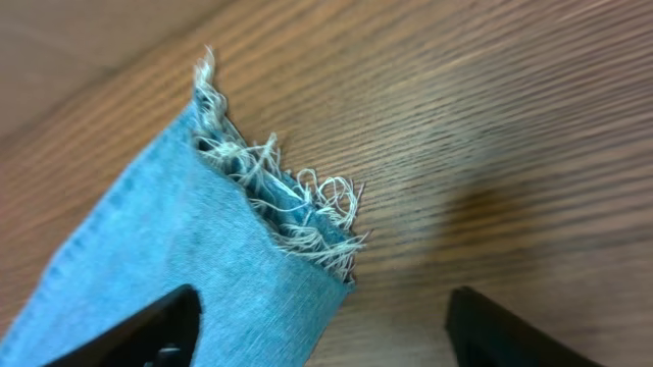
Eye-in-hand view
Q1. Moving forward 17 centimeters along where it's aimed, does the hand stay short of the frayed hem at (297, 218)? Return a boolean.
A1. false

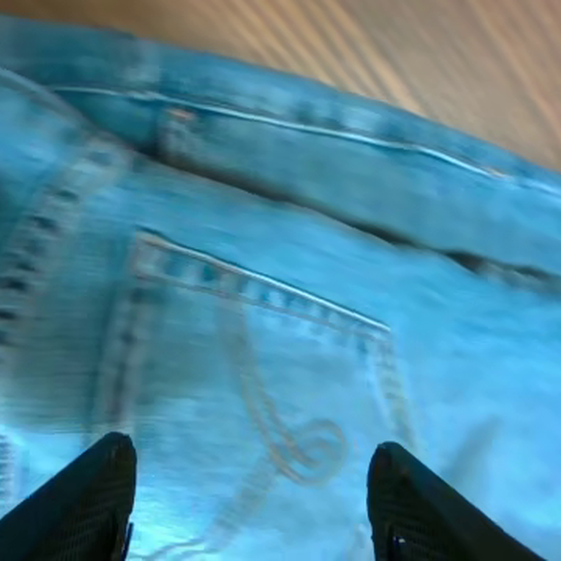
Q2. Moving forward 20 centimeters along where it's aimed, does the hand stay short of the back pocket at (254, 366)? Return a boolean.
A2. false

